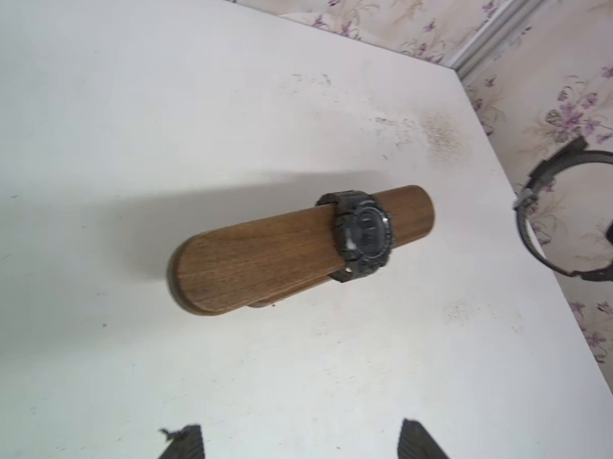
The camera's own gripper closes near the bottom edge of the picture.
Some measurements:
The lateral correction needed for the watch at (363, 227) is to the right.
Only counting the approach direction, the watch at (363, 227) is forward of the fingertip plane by 18.0 centimeters.
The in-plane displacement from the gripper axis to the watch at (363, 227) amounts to 4.5 centimeters right and 2.0 centimeters down.
